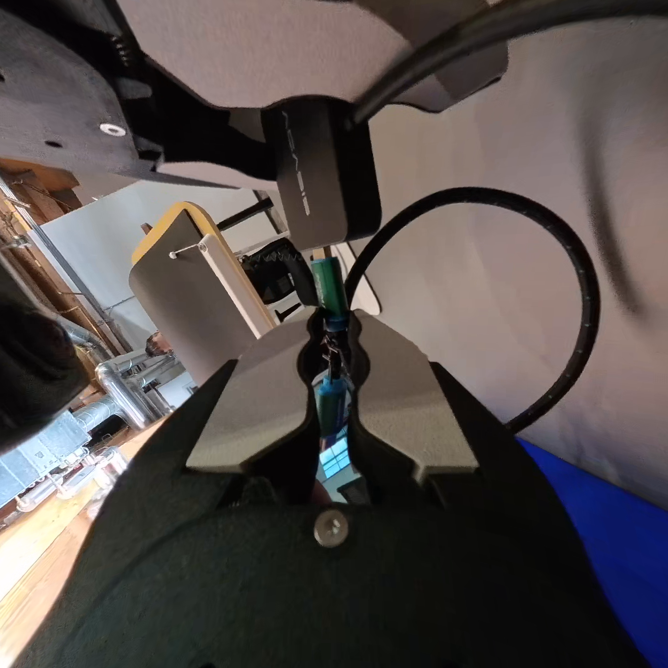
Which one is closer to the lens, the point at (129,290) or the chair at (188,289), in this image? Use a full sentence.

Of the two, the point at (129,290) and the chair at (188,289), the one nearest the camera is the chair at (188,289).

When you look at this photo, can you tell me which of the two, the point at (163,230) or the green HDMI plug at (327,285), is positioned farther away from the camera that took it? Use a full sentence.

Of the point at (163,230) and the green HDMI plug at (327,285), the one with the larger depth is the point at (163,230).

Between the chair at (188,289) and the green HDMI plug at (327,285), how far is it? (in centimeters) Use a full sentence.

The distance of the green HDMI plug at (327,285) from the chair at (188,289) is about 41.7 cm.

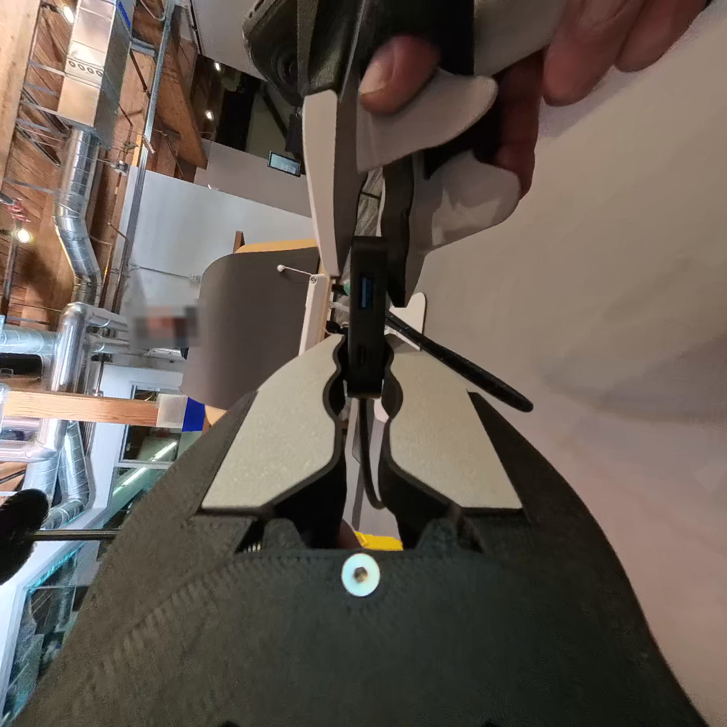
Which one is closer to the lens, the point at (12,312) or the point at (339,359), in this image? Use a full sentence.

Of the two, the point at (12,312) and the point at (339,359), the one nearest the camera is the point at (339,359).

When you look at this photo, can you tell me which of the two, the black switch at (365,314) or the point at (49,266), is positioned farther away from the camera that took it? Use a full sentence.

Of the black switch at (365,314) and the point at (49,266), the one with the larger depth is the point at (49,266).

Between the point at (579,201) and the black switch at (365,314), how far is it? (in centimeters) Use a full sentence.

The distance of the black switch at (365,314) from the point at (579,201) is about 25.4 cm.

